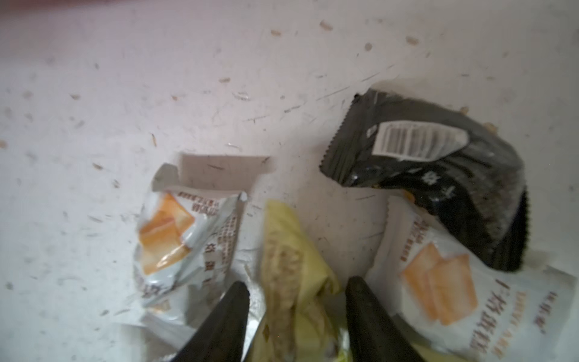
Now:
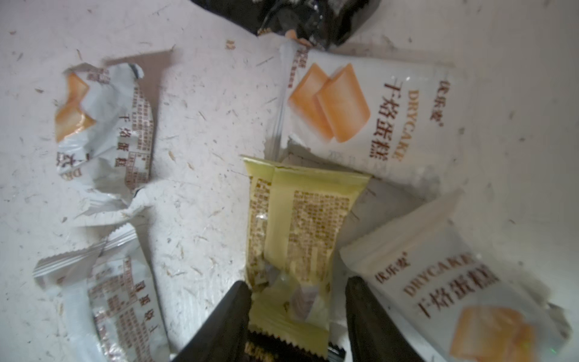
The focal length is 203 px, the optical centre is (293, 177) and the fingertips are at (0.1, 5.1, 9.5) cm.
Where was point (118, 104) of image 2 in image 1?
[214, 226]
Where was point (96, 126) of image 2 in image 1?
[191, 253]
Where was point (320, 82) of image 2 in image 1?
[433, 261]
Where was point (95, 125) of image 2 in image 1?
[190, 252]
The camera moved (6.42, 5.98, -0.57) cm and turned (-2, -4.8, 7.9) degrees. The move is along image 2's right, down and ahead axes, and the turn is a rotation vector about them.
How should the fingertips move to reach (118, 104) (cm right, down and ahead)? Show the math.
Same point in image 1: (214, 226)
Lens distortion: small
With the camera's turn undone = (214, 226) rotated by (2, 4.8, -7.9) degrees = (240, 226)
Disparity in x = 240 - 118 = 122 px
Pixels from centre = 240 - 293 = -53 px
Depth = (focal length × move right - pixels from centre × move ahead) / disparity = (203 × 6.42 - (-53) × (-0.57)) / 122 = (1303.26 - 30.21) / 122 = 1273.05 / 122 = 10.4 cm
Right of the camera ≈ -9.0 cm
Down from the camera ≈ -3.5 cm
From the fingertips = (right, down, depth) - fingertips = (-9.0, -3.5, 10.4) - (0.1, 5.1, 9.5) = (-9.1, -8.6, 0.9) cm
If I closed now, would that point be between the fingertips? no
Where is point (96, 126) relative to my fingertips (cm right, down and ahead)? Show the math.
Same point in image 1: (191, 253)
Lens distortion: small
With the camera's turn undone = (191, 253) rotated by (2, 4.8, -7.9) degrees = (223, 254)
Disparity in y = 254 - 126 = 128 px
Pixels from centre = 254 - 177 = 77 px
Depth = (focal length × move down - pixels from centre × move ahead) / disparity = (203 × 5.98 - 77 × (-0.57)) / 128 = (1213.94 - (-43.89)) / 128 = 1257.83 / 128 = 9.8 cm
Right of the camera ≈ -9.5 cm
Down from the camera ≈ -2.3 cm
From the fingertips = (right, down, depth) - fingertips = (-9.5, -2.3, 9.8) - (0.1, 5.1, 9.5) = (-9.6, -7.4, 0.3) cm
If I closed now, would that point be between the fingertips? no
